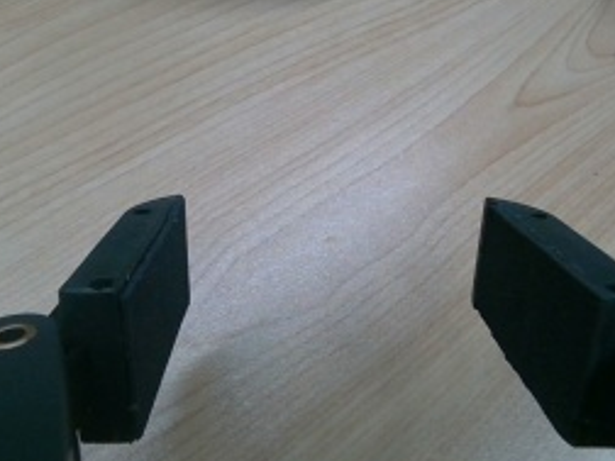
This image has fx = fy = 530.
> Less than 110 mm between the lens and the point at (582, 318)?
Yes
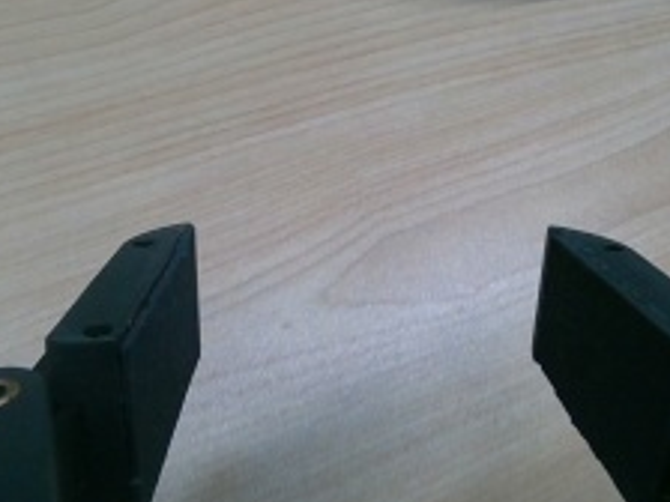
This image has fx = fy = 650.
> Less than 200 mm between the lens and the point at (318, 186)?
Yes
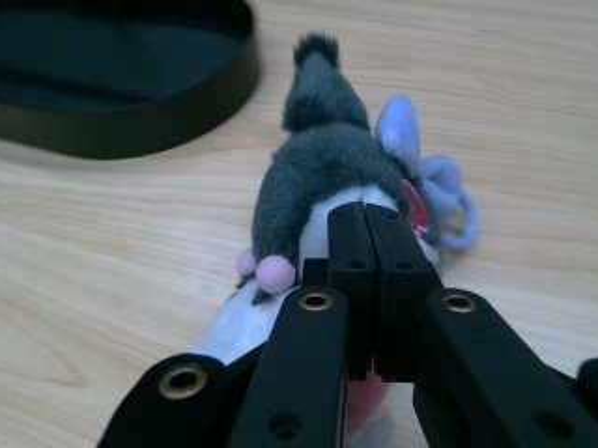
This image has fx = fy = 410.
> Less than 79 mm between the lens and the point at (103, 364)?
No
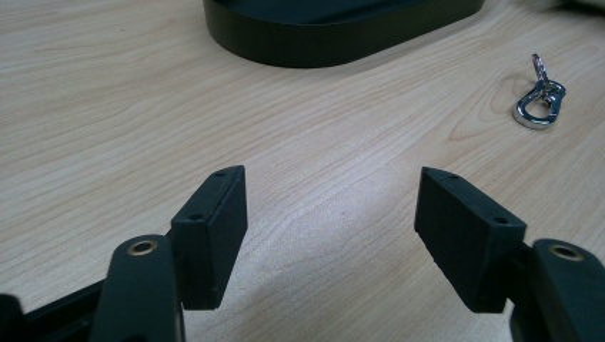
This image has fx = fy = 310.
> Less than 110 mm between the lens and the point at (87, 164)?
No
